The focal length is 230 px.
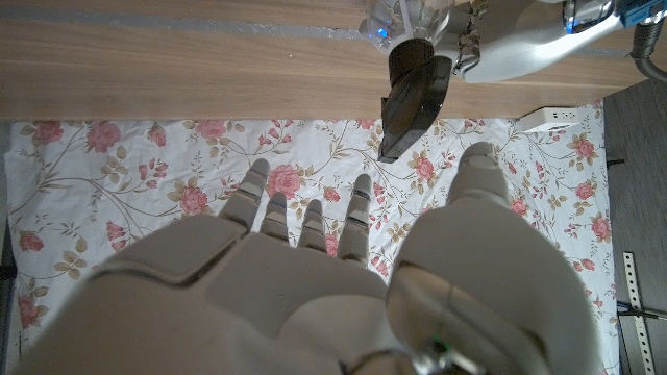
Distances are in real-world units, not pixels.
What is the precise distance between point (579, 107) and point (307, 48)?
95.4 cm

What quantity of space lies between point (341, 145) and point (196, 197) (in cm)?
35.5

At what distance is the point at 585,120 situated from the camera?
0.771 meters

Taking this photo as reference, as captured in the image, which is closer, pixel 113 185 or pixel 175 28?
pixel 175 28

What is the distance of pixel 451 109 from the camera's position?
0.620 metres

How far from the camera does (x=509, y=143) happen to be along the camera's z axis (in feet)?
2.413

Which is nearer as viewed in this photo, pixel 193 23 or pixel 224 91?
pixel 193 23

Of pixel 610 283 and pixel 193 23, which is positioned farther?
pixel 610 283

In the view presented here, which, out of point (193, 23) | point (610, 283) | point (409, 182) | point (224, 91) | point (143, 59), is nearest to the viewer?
point (193, 23)

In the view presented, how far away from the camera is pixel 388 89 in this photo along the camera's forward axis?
0.482m

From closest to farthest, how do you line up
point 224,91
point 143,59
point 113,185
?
point 143,59 < point 224,91 < point 113,185

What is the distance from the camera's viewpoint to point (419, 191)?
2.110 feet

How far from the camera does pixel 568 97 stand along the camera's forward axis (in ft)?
2.074

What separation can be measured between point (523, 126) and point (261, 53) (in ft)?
2.644

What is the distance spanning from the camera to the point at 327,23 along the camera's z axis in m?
0.308

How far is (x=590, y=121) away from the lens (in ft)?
2.529

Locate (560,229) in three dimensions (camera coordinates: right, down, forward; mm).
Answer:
(729, 104, 758)

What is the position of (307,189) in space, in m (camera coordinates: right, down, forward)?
(-0.073, -0.015, 0.570)

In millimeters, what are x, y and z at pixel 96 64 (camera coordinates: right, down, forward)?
(-341, -172, 327)

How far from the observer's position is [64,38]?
0.930ft

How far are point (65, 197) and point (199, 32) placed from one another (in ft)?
1.418

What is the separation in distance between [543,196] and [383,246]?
58.4 cm

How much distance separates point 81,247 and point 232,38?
0.481 metres
